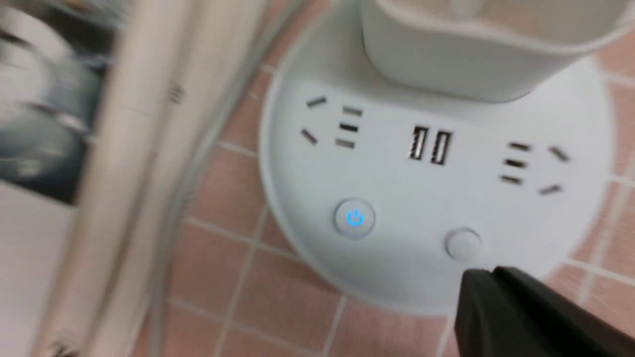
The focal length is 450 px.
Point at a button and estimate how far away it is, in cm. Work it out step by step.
Position in the image: (353, 212)
Edge pixels: (334, 218), (374, 218)
Size in pixels = 374 - 334 = 40 px
Physical size ≈ 1.5 cm
Depth = focal length * physical size / size in pixels = 450 * 1.5 / 40 = 16.9 cm
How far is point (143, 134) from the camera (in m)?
0.185
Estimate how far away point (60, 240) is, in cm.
17.9
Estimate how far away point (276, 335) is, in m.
0.205
